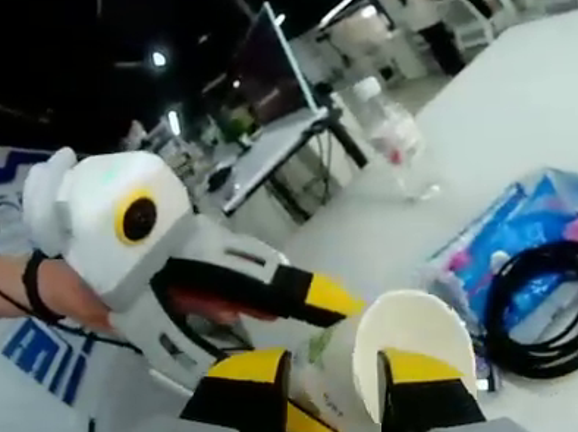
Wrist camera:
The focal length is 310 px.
Q: As seen in the photo, which lies farther from the camera: the bottle or the cup? Answer in a sentence.
A: Between the bottle and the cup, the more distant from the lens is the bottle.
Q: Measure the width of the bottle from the image. No need to be exact. Answer in a sentence.
A: The span of the bottle from edge to edge is 60 mm.
